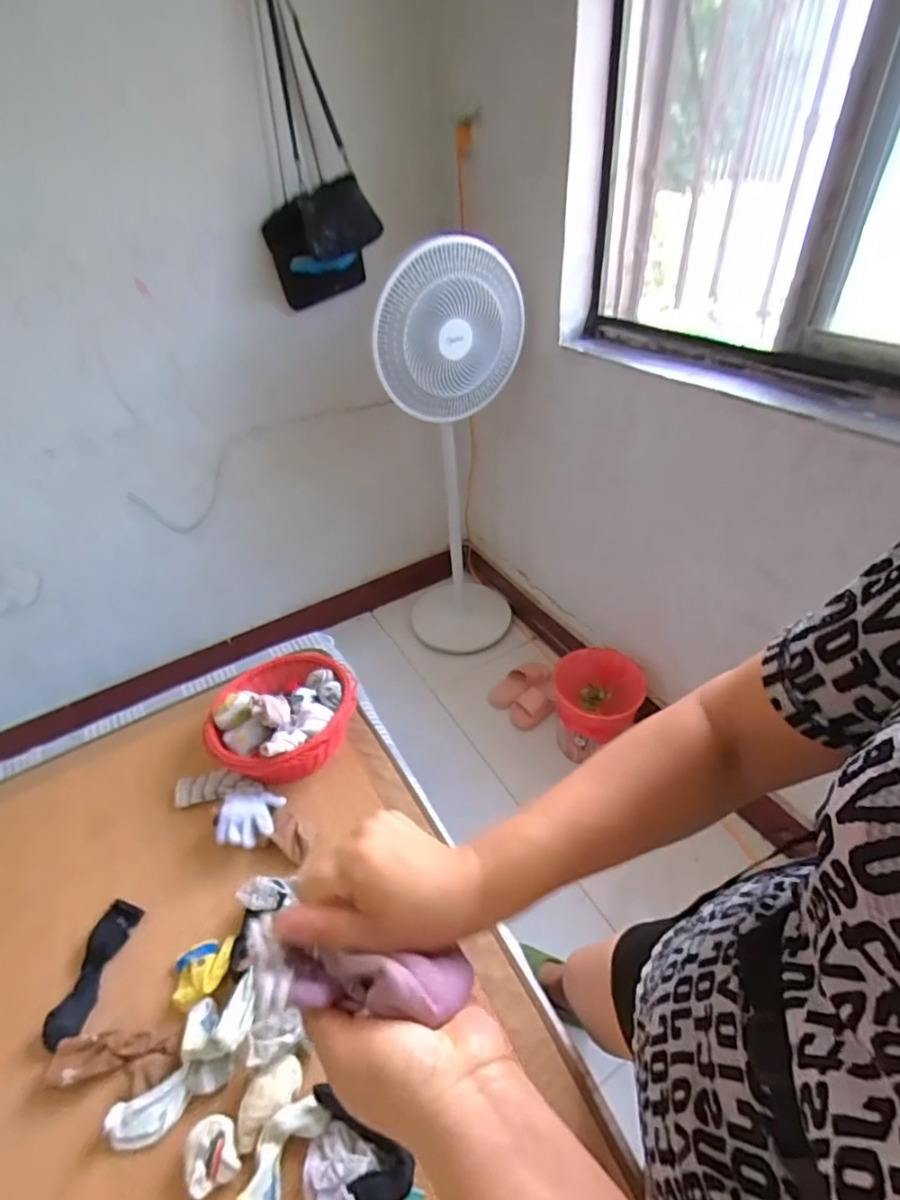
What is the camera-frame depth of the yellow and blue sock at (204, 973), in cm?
76.5
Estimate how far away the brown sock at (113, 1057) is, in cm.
69.2
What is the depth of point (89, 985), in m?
0.77
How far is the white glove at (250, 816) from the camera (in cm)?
89.6
